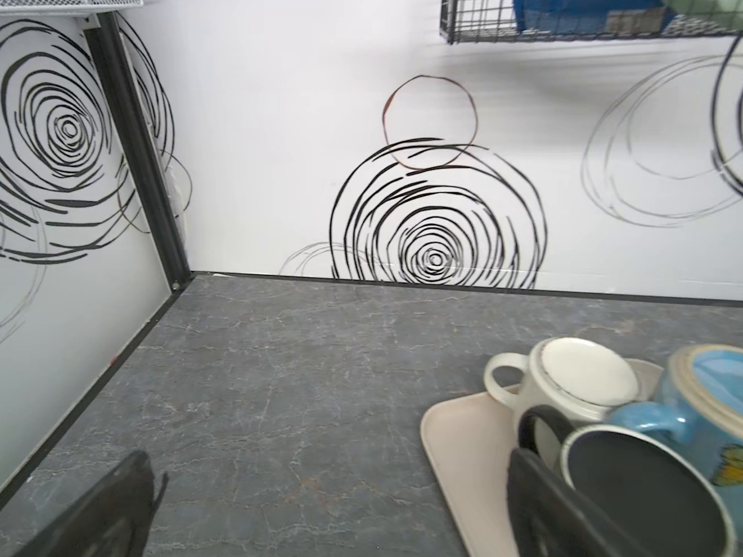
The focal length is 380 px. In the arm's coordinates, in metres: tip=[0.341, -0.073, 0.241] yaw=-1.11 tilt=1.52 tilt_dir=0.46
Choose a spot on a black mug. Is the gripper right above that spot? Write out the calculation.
Black mug: pixel (648, 490)
Where the gripper would land: below the image
Error right in the image ≈ 0.179 m
Error up in the image ≈ 0.065 m
Image right, in the arm's axes = (cos(yaw), sin(yaw)) = (cos(-1.11), sin(-1.11)) = (0.445, -0.896)
Image up, in the arm's axes = (-sin(yaw), cos(yaw)) = (0.896, 0.445)
Move = error right × image right + error up × image up = 0.179 × (0.445, -0.896) + 0.065 × (0.896, 0.445) = (0.138, -0.131) m
Target = tip + move = (0.341, -0.073) + (0.138, -0.131) = (0.479, -0.204) m
Distance to move = √(0.138² + (-0.131)²) = 0.190 m
Lined up (within 0.02 m)? 0.190 ≥ 0.02, so no
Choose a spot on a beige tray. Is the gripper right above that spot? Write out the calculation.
Beige tray: pixel (468, 436)
Where the gripper would land: below the image
Error right in the image ≈ 0.124 m
Error up in the image ≈ 0.169 m
Image right, in the arm's axes = (cos(yaw), sin(yaw)) = (cos(-1.11), sin(-1.11)) = (0.445, -0.896)
Image up, in the arm's axes = (-sin(yaw), cos(yaw)) = (0.896, 0.445)
Move = error right × image right + error up × image up = 0.124 × (0.445, -0.896) + 0.169 × (0.896, 0.445) = (0.207, -0.036) m
Target = tip + move = (0.341, -0.073) + (0.207, -0.036) = (0.548, -0.109) m
Distance to move = √(0.207² + (-0.036)²) = 0.210 m
Lined up (within 0.02 m)? 0.210 ≥ 0.02, so no
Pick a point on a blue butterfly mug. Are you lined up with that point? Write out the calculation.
Blue butterfly mug: pixel (742, 415)
Where the gripper would land: below the image
Error right in the image ≈ 0.246 m
Error up in the image ≈ 0.091 m
Image right, in the arm's axes = (cos(yaw), sin(yaw)) = (cos(-1.11), sin(-1.11)) = (0.445, -0.896)
Image up, in the arm's axes = (-sin(yaw), cos(yaw)) = (0.896, 0.445)
Move = error right × image right + error up × image up = 0.246 × (0.445, -0.896) + 0.091 × (0.896, 0.445) = (0.191, -0.180) m
Target = tip + move = (0.341, -0.073) + (0.191, -0.180) = (0.532, -0.253) m
Distance to move = √(0.191² + (-0.180)²) = 0.262 m
Lined up (within 0.02 m)? 0.262 ≥ 0.02, so no
